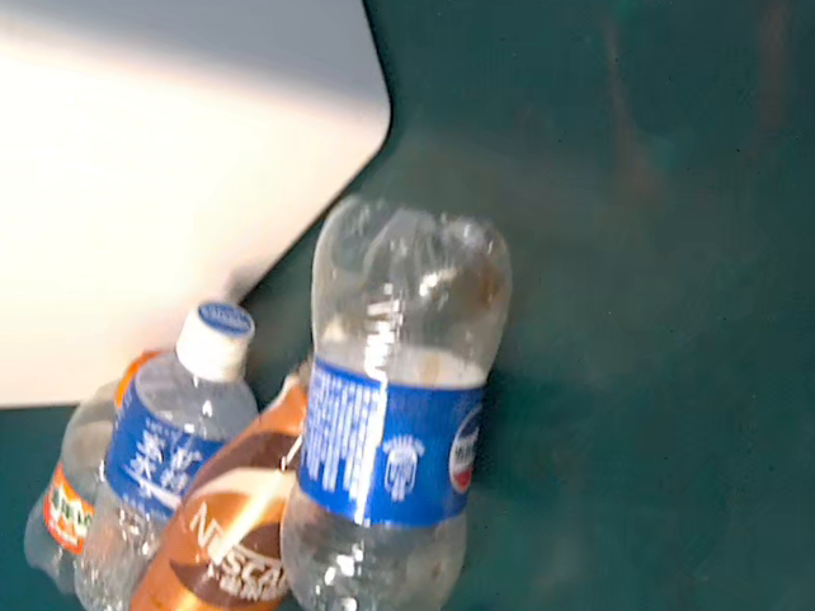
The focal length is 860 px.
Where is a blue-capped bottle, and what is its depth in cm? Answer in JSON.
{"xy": [411, 272], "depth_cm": 24.9}
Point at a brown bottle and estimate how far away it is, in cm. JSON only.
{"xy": [217, 579], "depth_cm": 32.9}
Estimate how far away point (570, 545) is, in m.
0.259
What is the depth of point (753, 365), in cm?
21.5
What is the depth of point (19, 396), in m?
0.440
